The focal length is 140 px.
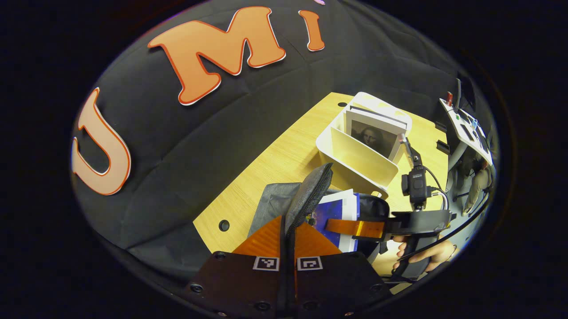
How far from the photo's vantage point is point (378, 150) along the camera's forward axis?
0.371 metres

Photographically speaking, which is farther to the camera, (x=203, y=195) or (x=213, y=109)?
(x=203, y=195)

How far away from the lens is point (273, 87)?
447 mm

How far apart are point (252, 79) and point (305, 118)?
15.86 inches

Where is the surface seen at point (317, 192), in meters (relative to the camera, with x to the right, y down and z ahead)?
(0.030, 0.030, 0.117)

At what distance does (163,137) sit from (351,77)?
114.3cm

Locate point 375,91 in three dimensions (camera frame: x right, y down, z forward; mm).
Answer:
(812, -707, 899)

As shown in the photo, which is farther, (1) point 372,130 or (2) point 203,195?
(2) point 203,195

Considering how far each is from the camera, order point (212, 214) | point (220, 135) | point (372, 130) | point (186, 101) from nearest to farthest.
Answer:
point (186, 101) → point (372, 130) → point (220, 135) → point (212, 214)

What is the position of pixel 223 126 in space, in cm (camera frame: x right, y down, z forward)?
(-18.6, -12.6, 40.3)

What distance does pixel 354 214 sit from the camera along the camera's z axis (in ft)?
0.700

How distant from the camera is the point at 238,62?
28.9 centimetres

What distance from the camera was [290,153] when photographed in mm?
604

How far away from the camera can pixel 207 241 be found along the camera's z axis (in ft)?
1.520

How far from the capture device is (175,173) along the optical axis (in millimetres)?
351

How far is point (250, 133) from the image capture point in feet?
1.675

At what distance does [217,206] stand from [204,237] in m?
0.189

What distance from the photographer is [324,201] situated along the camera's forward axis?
26.3 centimetres

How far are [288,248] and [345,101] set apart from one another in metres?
0.856

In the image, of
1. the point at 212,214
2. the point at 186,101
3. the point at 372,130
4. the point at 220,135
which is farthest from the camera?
the point at 212,214

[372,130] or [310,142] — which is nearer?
[372,130]

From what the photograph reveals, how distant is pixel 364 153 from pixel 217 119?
17.61 inches

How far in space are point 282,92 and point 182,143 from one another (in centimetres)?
41.5
